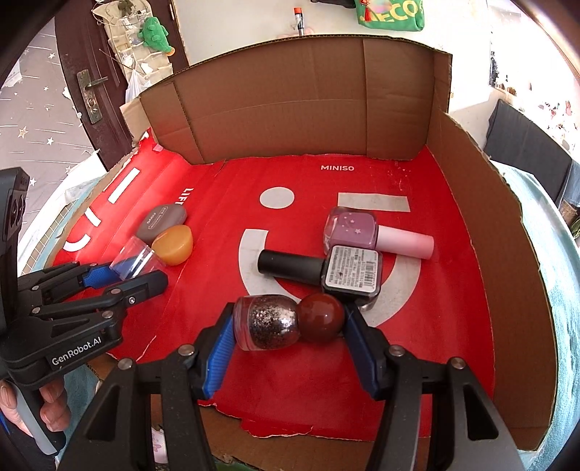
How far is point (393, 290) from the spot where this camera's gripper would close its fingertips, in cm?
6.6

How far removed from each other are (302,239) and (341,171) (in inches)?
3.82

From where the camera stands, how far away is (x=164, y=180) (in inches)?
9.58

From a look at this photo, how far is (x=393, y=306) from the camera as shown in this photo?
0.125m

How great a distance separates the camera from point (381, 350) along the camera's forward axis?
0.241 feet

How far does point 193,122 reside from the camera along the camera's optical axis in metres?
0.225

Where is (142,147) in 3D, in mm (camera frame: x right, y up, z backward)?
(-199, 141, -226)

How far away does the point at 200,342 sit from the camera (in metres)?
0.079

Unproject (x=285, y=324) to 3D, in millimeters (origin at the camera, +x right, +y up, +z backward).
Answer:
(-2, -35, -102)

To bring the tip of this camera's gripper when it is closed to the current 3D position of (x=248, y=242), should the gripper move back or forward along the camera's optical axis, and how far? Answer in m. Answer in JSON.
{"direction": "forward", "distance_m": 0.041}

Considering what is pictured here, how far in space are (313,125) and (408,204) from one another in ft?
0.417

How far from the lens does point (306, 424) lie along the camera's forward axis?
88 mm

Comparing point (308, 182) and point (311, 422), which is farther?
point (308, 182)

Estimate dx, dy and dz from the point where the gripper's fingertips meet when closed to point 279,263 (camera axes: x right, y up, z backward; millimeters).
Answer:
(-8, 29, -9)

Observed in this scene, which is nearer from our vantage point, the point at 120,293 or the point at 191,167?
the point at 120,293

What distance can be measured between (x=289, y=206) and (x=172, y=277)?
4.61 inches

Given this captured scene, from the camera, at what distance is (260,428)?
3.19 inches

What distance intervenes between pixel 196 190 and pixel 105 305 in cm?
17.9

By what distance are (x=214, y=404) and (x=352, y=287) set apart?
0.101m

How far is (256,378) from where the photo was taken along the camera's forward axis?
0.110m

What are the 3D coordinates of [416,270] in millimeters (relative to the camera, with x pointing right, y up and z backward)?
(87, -13, -136)

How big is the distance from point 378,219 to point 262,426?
16.7cm

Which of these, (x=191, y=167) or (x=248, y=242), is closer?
(x=248, y=242)

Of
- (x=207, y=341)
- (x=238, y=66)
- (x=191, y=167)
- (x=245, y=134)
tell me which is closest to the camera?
(x=207, y=341)

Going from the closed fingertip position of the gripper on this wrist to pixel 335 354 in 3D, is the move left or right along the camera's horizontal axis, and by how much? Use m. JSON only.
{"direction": "right", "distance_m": 0.024}

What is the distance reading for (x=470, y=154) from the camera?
0.103m

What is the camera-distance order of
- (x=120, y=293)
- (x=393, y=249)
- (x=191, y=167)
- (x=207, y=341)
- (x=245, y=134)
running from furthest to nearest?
(x=191, y=167), (x=245, y=134), (x=393, y=249), (x=120, y=293), (x=207, y=341)
